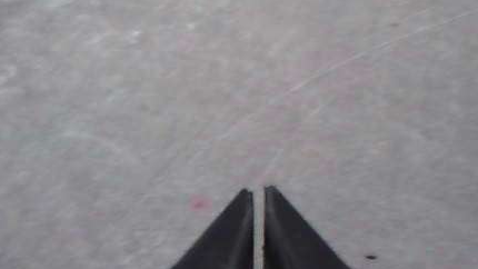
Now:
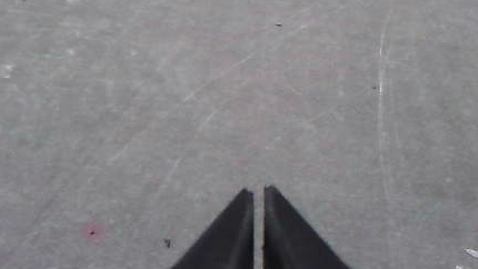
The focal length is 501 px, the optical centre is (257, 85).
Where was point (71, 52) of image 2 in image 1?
[192, 27]
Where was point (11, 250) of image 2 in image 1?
[126, 208]
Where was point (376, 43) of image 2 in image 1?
out of view
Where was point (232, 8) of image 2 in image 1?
[348, 1]
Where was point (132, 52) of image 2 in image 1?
[247, 34]
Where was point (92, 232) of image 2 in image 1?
[199, 205]
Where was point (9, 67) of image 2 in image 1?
[136, 33]
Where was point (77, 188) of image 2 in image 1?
[187, 160]
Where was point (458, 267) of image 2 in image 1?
out of view
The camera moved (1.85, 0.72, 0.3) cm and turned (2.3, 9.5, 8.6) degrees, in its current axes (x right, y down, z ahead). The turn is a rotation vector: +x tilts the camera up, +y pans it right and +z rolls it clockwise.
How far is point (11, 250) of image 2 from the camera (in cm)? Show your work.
In image 1: (126, 208)
Lens distortion: small
With the camera's turn undone = (126, 208) rotated by (-2.3, -9.5, -8.6) degrees = (54, 263)
Parallax in x = 54 - 11 = 43 px
Pixels from centre = 54 - 257 = -203 px
Depth = (focal length · move right - pixels from centre · move ahead) / parallax = (501 · 1.85 - (-203) · 0.3) / 43 = (926.85 - (-60.9)) / 43 = 987.75 / 43 = 23.0 cm
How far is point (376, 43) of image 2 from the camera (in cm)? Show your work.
In image 1: out of view, so can't triangulate
Depth by eye ≈ 43.8 cm
